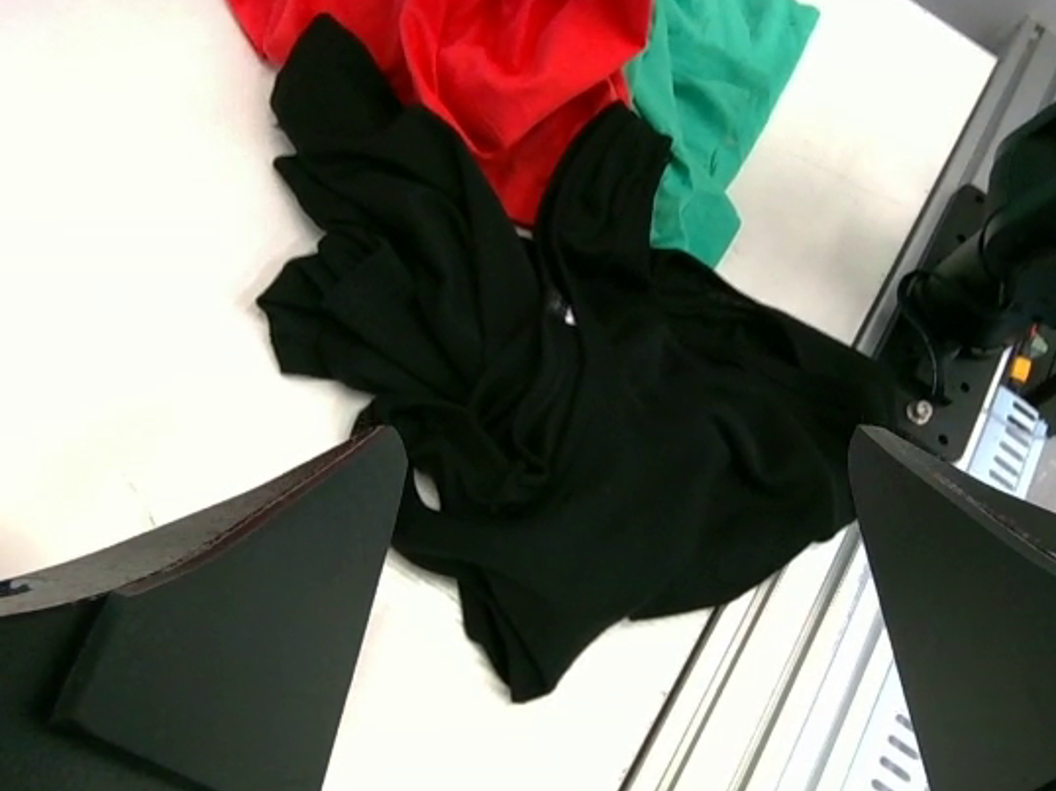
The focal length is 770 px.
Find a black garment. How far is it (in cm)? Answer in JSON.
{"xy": [634, 460], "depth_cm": 34.8}
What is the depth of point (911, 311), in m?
0.46
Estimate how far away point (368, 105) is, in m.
0.41
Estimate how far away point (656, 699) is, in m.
0.36
